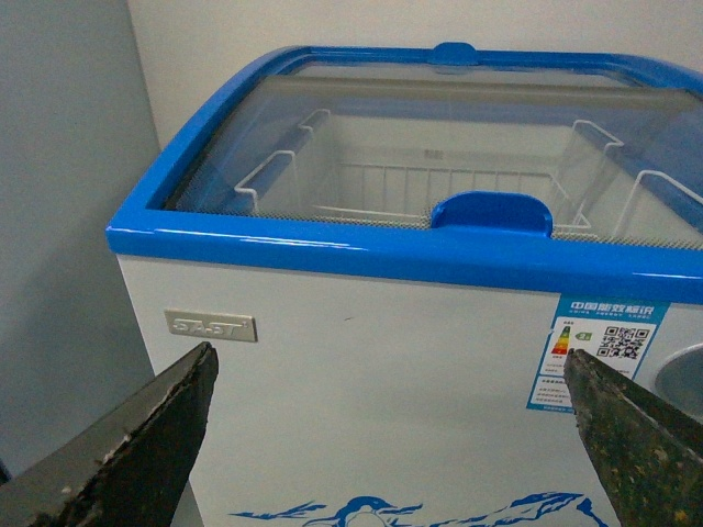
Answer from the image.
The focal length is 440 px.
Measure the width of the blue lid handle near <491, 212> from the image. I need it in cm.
2.5 centimetres
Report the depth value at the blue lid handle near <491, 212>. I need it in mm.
283 millimetres
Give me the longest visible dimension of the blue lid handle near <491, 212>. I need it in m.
0.074 metres
